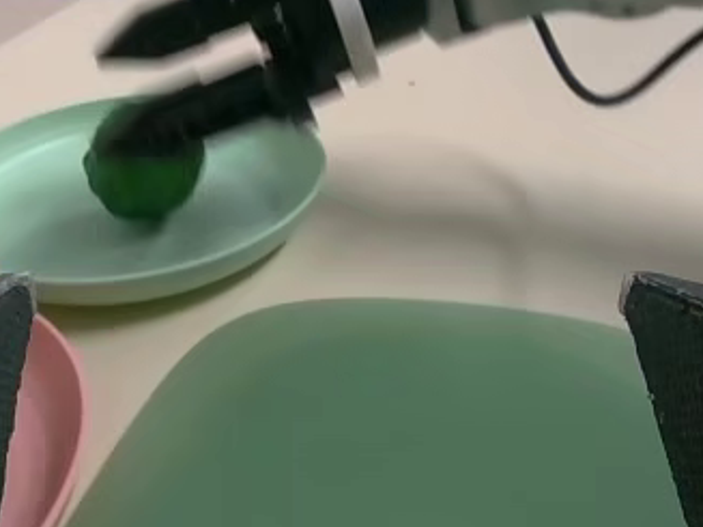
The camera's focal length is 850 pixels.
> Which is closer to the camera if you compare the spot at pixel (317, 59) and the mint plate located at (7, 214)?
the spot at pixel (317, 59)
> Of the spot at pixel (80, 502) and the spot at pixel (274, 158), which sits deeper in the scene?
the spot at pixel (274, 158)
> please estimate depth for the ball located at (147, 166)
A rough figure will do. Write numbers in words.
fifteen inches
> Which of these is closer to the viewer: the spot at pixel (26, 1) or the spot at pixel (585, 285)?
the spot at pixel (585, 285)
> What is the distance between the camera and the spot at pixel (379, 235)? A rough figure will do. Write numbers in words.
fifteen inches
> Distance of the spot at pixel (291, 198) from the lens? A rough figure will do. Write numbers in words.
fifteen inches
